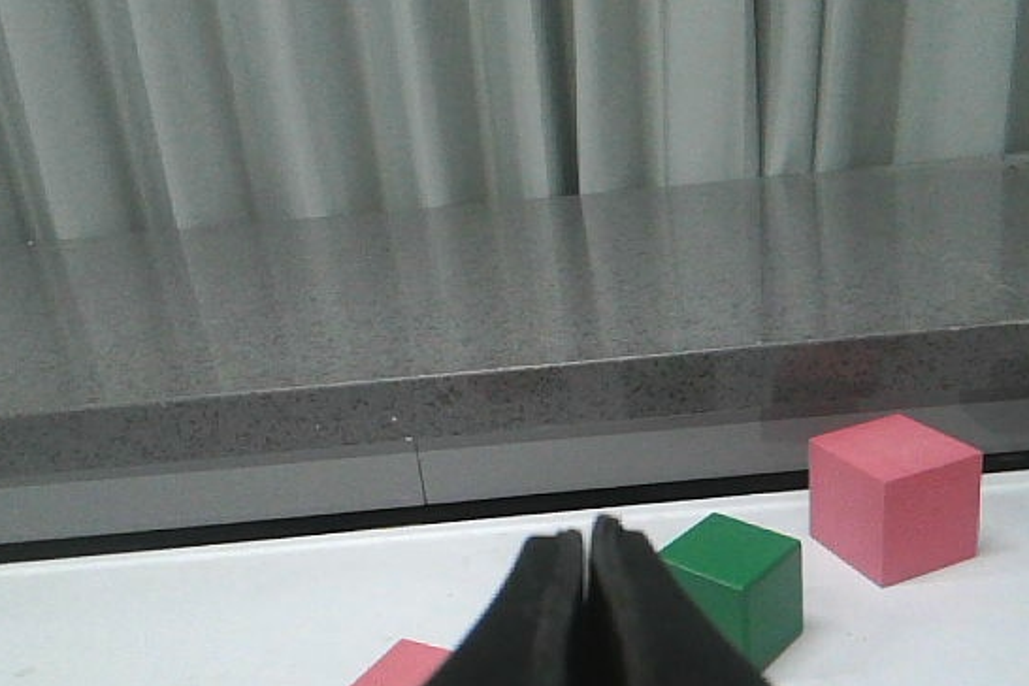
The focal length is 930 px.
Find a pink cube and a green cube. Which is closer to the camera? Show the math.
Pink cube: pixel (894, 485), depth: about 44.4 cm
Green cube: pixel (735, 566), depth: about 40.1 cm
Depths: 40.1 < 44.4
Closer: green cube
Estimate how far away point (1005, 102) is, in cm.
107.3
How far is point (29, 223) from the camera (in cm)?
112.0
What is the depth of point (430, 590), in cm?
49.5
